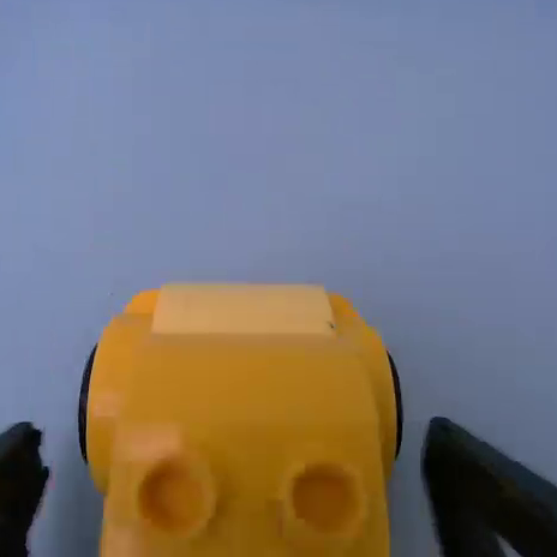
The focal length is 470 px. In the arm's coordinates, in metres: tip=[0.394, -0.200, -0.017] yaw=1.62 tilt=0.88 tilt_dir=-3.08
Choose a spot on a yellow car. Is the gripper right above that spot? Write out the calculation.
Yellow car: pixel (247, 388)
Spot straight below the gripper: (233, 447)
Gap right in the picture ≈ 0.002 m
Gap up in the picture ≈ 0.008 m
Picture right, in the arm's axes = (cos(yaw), sin(yaw)) = (cos(1.62), sin(1.62)) = (-0.049, 0.999)
Picture up, in the arm's axes = (-sin(yaw), cos(yaw)) = (-0.999, -0.049)
Move = gap right × picture right + gap up × picture up = 0.002 × (-0.049, 0.999) + 0.008 × (-0.999, -0.049) = (-0.008, 0.002) m
Target = tip + move = (0.394, -0.200) + (-0.008, 0.002) = (0.386, -0.198) m
Distance to move = √((-0.008)² + 0.002²) = 0.008 m
Lined up (within 0.02 m)? 0.008 < 0.02, so yes
